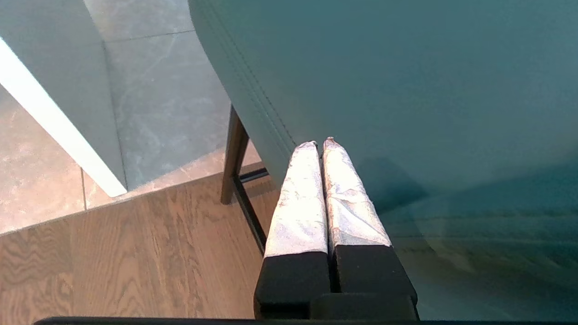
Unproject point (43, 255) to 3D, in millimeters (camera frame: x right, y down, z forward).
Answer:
(-566, 216, 691)

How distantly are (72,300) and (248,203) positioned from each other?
445 millimetres

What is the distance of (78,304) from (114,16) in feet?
3.354

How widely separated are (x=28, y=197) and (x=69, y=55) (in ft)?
1.271

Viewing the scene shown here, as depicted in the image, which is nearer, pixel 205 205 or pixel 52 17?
pixel 52 17

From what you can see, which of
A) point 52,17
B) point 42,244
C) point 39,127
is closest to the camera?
point 52,17

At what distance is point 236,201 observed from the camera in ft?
2.690

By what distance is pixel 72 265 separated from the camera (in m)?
0.688

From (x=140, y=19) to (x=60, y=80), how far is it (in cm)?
76.4

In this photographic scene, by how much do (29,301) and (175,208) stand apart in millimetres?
347

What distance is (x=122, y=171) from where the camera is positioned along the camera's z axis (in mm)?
800

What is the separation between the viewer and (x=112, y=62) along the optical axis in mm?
1027

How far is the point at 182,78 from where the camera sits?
1026 millimetres

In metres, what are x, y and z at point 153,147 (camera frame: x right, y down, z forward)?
(-0.392, -0.042, 0.873)

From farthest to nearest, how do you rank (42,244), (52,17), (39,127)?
(39,127)
(42,244)
(52,17)

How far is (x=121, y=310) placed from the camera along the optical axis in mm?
651

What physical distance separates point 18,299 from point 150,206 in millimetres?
316

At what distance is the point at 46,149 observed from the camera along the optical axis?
2.715 ft

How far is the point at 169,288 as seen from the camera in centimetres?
68.9

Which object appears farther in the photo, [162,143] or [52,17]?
[162,143]

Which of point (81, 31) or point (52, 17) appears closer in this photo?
point (52, 17)

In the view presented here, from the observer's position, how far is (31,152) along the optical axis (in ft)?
2.682

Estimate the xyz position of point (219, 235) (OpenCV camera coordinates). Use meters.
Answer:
(-0.177, 0.187, 0.767)
